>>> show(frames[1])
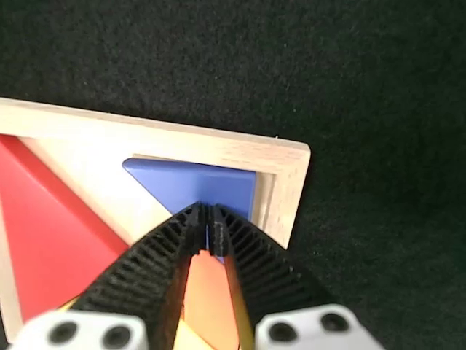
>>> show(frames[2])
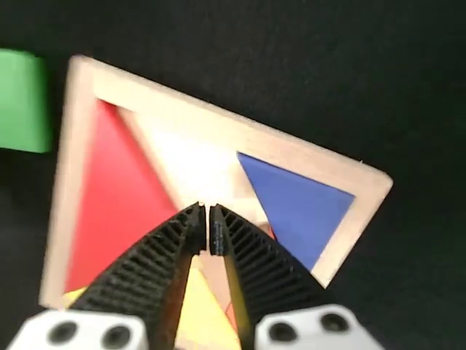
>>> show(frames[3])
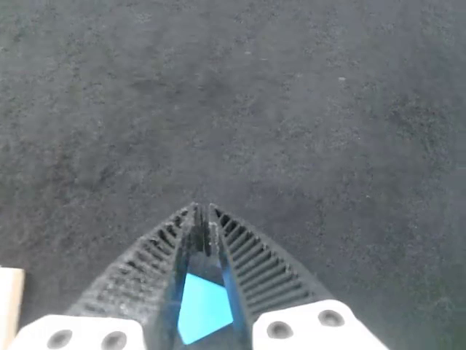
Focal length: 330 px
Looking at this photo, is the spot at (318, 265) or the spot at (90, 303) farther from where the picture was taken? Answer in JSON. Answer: {"answer": "spot at (318, 265)"}
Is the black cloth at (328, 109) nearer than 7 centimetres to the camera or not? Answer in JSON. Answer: {"answer": false}
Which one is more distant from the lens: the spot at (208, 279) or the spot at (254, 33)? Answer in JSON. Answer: {"answer": "spot at (254, 33)"}
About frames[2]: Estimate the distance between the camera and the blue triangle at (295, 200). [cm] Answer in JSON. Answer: {"answer_cm": 13.8}
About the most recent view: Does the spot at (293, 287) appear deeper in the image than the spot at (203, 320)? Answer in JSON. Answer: {"answer": false}
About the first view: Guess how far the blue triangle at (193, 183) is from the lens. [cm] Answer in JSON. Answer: {"answer_cm": 12.2}
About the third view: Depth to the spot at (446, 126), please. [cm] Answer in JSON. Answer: {"answer_cm": 15.6}
